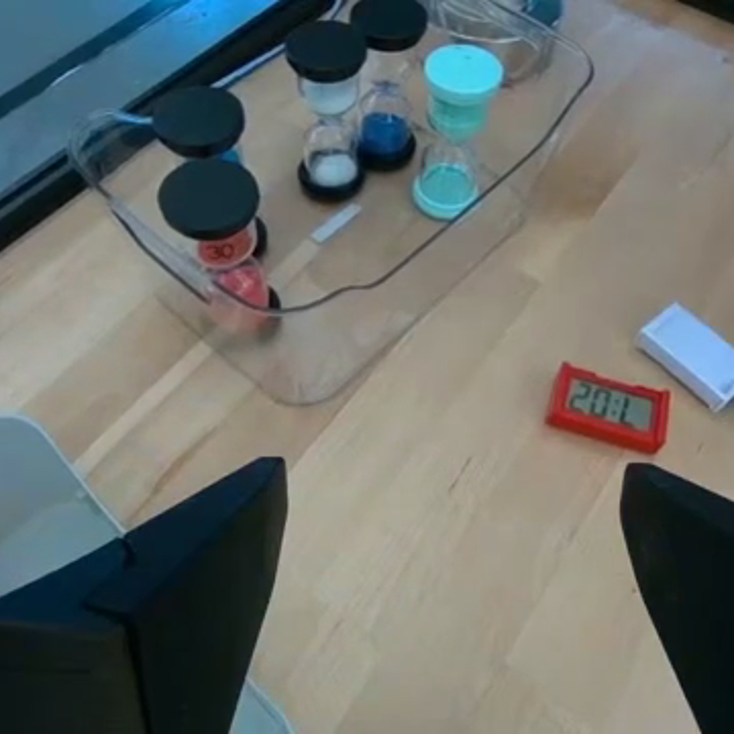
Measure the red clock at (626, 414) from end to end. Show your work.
True size: about 6.4 cm
Edges: (553, 394), (667, 425)
Apparent size = sqrt((667 - 553)^2 + (425 - 394)^2) = 118 px
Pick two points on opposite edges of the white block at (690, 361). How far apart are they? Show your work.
True size: about 3.7 cm
Edges: (675, 379), (715, 332)
Apparent size = sqrt((715 - 675)^2 + (379 - 332)^2) = 62 px
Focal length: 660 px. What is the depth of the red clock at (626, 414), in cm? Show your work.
Depth = focal length * true size / apparent size = 660 * 6.4 / 118 = 35.8 cm
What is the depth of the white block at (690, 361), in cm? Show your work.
Depth = focal length * true size / apparent size = 660 * 3.7 / 62 = 39.4 cm
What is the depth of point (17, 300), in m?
0.40
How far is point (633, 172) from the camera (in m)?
0.48
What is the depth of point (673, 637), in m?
0.09
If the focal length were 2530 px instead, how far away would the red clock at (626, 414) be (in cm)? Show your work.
Depth = focal length * true size / apparent size = 2530 * 6.4 / 118 = 137.2 cm
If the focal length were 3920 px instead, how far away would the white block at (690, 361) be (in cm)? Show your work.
Depth = focal length * true size / apparent size = 3920 * 3.7 / 62 = 233.9 cm
